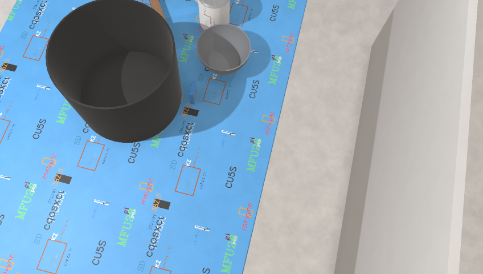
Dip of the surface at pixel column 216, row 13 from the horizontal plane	90 degrees
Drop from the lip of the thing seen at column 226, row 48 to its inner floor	60 millimeters
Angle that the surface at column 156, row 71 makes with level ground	0 degrees
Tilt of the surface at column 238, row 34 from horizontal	75 degrees
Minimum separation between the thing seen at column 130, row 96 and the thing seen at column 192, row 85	21 millimeters
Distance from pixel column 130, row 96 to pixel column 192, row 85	154 millimeters
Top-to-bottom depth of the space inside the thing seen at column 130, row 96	193 millimeters
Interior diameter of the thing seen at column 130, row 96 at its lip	238 millimeters
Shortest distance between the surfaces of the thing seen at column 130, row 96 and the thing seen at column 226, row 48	53 millimeters
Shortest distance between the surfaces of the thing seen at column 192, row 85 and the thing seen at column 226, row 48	40 millimeters
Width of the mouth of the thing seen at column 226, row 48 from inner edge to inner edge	120 millimeters
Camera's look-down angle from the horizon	70 degrees
